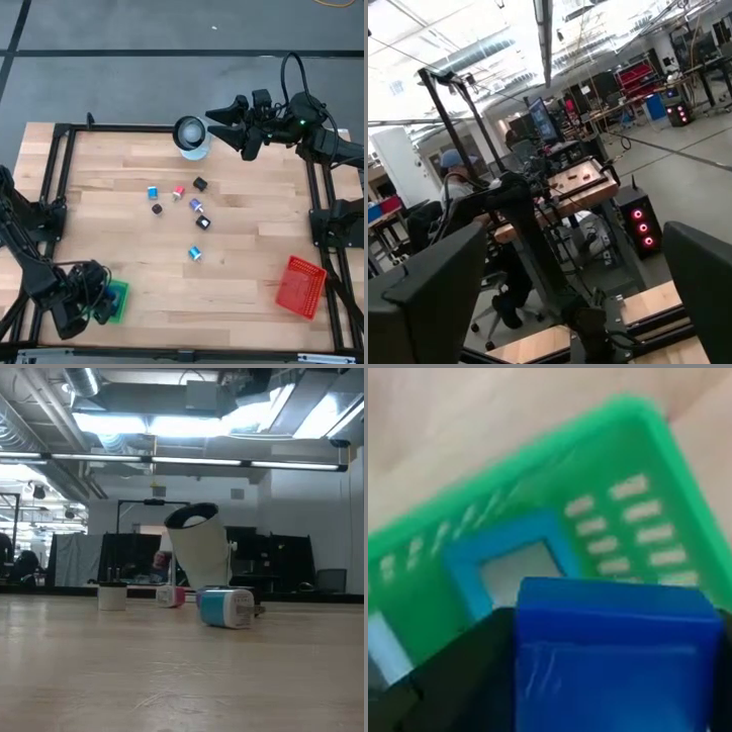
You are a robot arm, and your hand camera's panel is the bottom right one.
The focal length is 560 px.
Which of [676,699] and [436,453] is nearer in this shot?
[676,699]

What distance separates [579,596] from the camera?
3.78 inches

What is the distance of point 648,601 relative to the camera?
0.097 metres

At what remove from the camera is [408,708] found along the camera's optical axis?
0.216 ft

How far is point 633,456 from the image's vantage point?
14.8cm

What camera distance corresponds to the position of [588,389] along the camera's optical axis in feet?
0.641

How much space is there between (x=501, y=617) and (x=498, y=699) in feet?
0.059

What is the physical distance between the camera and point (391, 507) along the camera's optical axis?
0.557ft

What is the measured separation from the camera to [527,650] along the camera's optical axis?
91mm

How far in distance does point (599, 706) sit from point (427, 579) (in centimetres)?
8.9

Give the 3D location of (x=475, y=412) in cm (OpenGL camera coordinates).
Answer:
(-2.4, 4.5, -18.0)

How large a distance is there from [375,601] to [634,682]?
9.6 centimetres

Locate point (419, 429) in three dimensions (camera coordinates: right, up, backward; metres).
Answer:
(-0.041, 0.038, -0.173)

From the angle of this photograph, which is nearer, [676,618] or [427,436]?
[676,618]

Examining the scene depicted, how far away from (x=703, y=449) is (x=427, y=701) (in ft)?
0.568

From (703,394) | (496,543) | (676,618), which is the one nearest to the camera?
(676,618)

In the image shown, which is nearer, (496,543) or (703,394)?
(496,543)

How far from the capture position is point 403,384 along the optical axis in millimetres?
172

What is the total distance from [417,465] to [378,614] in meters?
0.048

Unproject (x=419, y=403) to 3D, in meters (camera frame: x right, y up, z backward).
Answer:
(-0.041, 0.046, -0.173)

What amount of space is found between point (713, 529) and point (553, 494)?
5.4 centimetres

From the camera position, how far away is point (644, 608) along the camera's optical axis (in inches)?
3.67

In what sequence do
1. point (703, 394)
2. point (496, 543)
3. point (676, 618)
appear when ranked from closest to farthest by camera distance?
point (676, 618), point (496, 543), point (703, 394)
